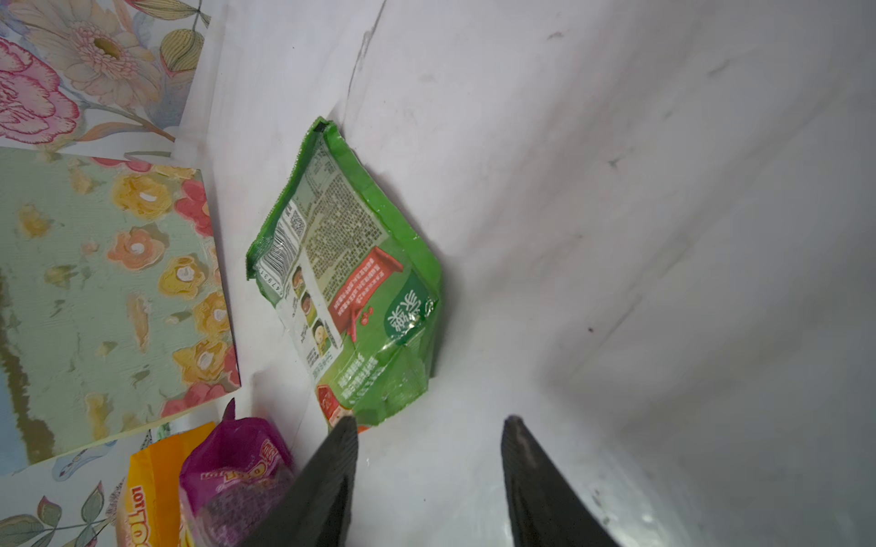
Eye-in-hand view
**Question:** If the image's left-right axis were kept as is, which side of the green packet near (345, 270) would the orange-yellow packet near (147, 523) be on: left or right?
(1) right
(2) left
**Answer:** (2) left

**Question:** Sweeping upward from the bottom border of the picture, would the orange-yellow packet near (147, 523) be reached before the green packet near (345, 270)?
(1) yes
(2) no
**Answer:** (1) yes

**Question:** If the gripper slid straight sideways into the orange-yellow packet near (147, 523), which side of the orange-yellow packet near (147, 523), as the camera sees it, would not take the hit, left or right?
(1) left
(2) right
**Answer:** (1) left

**Question:** Splitting the photo down the middle, which half would be wrong to throw away if the purple-red packet near (235, 475) is needed, left or right?
(1) left
(2) right
**Answer:** (1) left

**Question:** If the picture loses rows of pixels from its top, does the green packet near (345, 270) outlast the orange-yellow packet near (147, 523)?
(1) no
(2) yes
**Answer:** (1) no

